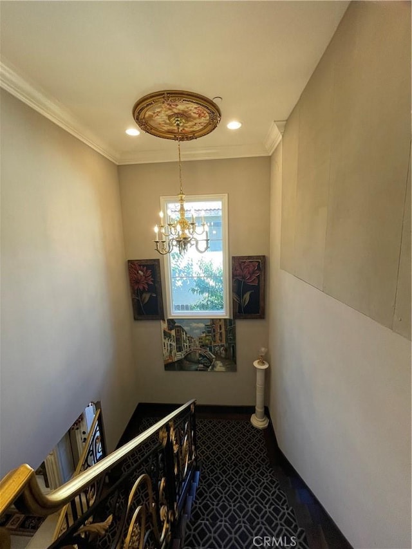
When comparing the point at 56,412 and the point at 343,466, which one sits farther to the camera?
the point at 56,412

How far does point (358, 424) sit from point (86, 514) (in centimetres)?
125

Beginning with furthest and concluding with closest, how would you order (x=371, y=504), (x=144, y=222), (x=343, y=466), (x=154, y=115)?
(x=144, y=222), (x=154, y=115), (x=343, y=466), (x=371, y=504)

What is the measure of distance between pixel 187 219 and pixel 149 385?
8.67 feet

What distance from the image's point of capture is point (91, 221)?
2607 mm

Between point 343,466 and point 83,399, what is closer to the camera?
point 343,466

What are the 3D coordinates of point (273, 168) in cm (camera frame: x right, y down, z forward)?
(83, -131, 299)

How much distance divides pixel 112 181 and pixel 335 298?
116 inches

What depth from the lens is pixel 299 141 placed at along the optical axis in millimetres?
1919

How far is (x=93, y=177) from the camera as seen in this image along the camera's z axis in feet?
8.72

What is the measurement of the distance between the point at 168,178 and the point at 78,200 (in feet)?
4.35

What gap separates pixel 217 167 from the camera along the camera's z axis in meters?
3.23

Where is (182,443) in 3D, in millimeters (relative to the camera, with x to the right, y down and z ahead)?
(-204, 1464, 2105)

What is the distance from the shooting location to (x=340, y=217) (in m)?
1.29

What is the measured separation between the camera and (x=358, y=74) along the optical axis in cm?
108

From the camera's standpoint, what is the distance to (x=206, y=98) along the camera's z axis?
1898 mm

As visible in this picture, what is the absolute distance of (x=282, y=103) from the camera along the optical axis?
6.61ft

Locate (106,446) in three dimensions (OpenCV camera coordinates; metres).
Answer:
(-1.15, 1.98, 2.80)

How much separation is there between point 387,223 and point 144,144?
2814 mm

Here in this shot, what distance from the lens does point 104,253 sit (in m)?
2.91

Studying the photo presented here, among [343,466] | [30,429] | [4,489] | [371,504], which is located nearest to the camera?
[4,489]

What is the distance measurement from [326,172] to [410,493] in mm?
1513

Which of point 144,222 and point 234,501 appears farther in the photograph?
point 144,222
